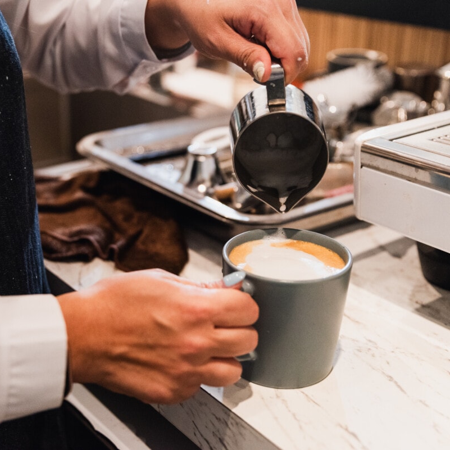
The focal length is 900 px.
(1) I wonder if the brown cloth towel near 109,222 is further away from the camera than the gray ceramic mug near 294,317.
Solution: yes
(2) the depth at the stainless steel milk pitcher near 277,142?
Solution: 62.7 centimetres
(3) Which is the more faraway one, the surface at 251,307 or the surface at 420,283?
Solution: the surface at 420,283
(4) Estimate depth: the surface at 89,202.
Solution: 87.0 centimetres
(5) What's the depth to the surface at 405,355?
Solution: 63.9 centimetres
